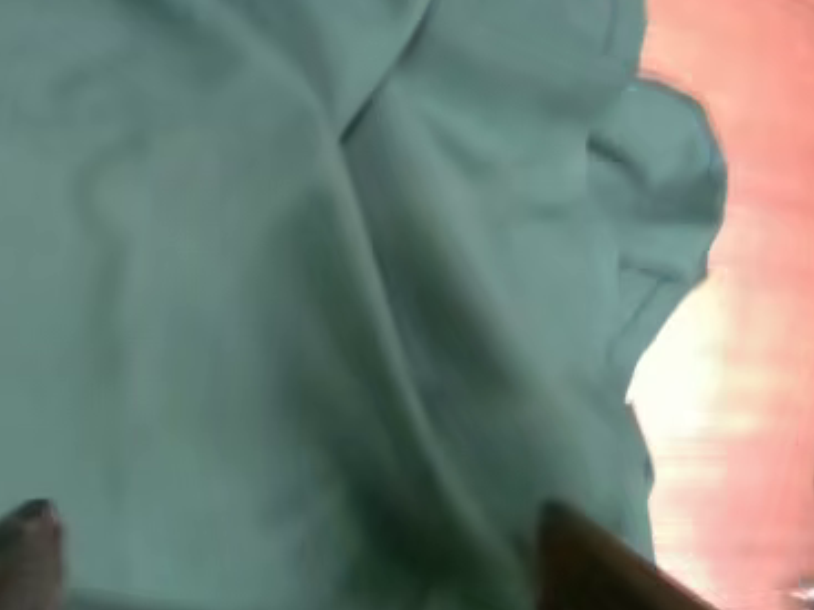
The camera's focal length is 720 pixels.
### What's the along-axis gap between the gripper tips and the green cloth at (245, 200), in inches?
Still 9.5 in.

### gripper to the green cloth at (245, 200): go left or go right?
Easy: left.

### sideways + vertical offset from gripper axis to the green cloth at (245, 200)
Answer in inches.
It's 1.0 in left and 1.6 in down in the gripper's frame.

